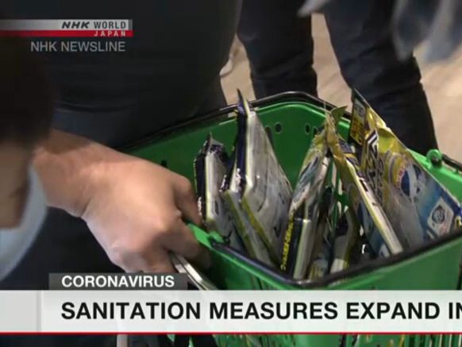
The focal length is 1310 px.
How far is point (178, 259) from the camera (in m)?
1.279
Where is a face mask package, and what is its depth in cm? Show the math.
Pixel: (259, 186)
Opposite edges: (240, 93), (273, 263)
Span in the image = √((273 − 240)² + (263 − 93)²) = 173 px
Real span ≈ 17.1 cm
Distance from the camera = focal length × real span ÷ span in the image = 1310 × 17.1 ÷ 173 = 129.5 cm
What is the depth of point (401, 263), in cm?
124.5
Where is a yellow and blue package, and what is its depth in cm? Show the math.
Pixel: (306, 209)
Opposite edges: (291, 274), (321, 131)
Span in the image = √((321 − 291)² + (274 − 131)²) = 146 px
Real span ≈ 14.4 cm
Distance from the camera = focal length × real span ÷ span in the image = 1310 × 14.4 ÷ 146 = 129.2 cm
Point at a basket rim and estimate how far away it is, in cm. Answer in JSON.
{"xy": [363, 266], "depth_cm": 122.9}
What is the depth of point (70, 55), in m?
1.308
